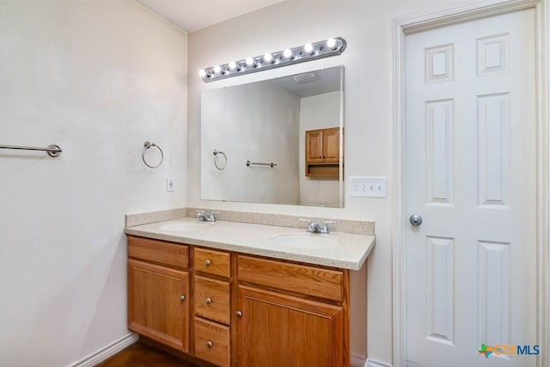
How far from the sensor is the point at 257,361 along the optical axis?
1320 millimetres

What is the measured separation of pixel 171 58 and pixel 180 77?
15 centimetres

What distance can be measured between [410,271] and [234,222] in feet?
3.94

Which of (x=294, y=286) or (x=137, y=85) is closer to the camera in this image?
(x=294, y=286)

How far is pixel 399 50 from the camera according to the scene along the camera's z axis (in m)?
1.49

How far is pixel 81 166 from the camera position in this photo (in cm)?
155

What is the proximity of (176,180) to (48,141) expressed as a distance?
88 centimetres

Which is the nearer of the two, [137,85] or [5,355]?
[5,355]

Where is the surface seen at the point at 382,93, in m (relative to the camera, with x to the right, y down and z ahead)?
(0.62, -0.52, 1.53)

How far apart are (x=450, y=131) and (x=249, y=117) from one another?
1.30 meters

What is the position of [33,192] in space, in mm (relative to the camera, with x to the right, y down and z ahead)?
(-1230, 46, 1353)

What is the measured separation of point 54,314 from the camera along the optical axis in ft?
4.71

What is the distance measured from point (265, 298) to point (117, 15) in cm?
197

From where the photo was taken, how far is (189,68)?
2248mm

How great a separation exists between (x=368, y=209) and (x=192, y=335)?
1.26 metres

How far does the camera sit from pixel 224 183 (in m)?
2.10

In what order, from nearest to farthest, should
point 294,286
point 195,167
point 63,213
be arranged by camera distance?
point 294,286 → point 63,213 → point 195,167

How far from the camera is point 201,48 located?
2.19 metres

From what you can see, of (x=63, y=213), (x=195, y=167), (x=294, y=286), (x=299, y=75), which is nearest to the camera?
(x=294, y=286)

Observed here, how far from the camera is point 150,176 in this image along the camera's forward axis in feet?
6.44

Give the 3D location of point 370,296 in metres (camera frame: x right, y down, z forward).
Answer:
(0.56, 0.66, 1.56)

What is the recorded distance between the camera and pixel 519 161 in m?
1.32

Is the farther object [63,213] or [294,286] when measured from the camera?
[63,213]
